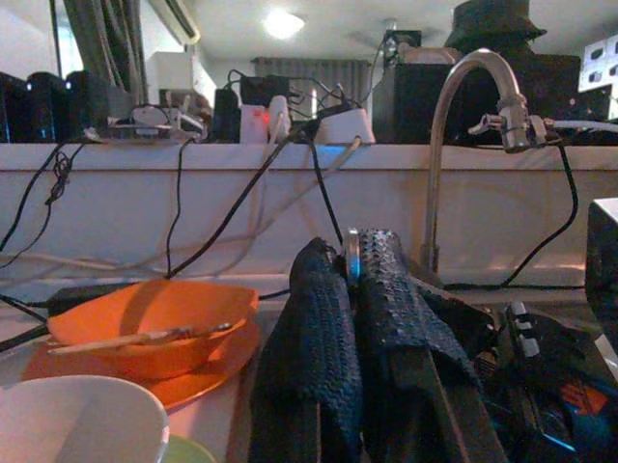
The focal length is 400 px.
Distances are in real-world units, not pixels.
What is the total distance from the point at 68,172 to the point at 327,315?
563mm

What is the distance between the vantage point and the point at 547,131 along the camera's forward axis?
1.203ft

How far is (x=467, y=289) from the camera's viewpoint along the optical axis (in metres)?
0.634

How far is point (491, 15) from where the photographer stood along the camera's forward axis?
716 mm

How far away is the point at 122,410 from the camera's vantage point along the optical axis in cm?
23.5

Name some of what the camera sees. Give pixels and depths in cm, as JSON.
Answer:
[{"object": "orange bowl", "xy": [145, 324], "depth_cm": 45.1}]

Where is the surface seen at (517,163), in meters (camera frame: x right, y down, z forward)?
(0.318, -0.104, 0.595)

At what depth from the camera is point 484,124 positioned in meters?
0.377

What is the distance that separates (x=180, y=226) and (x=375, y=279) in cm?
54.1

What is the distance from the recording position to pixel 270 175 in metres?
0.576

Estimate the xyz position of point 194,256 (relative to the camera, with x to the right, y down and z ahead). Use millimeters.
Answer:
(-160, 35, 525)

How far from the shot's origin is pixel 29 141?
2.009 feet

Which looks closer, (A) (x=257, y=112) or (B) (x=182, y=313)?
(B) (x=182, y=313)

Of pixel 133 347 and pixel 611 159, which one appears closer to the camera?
pixel 133 347

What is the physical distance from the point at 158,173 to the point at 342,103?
287 millimetres

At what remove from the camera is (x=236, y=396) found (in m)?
0.357

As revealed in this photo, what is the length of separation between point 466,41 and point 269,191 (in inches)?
19.43

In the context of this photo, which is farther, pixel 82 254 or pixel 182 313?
pixel 82 254
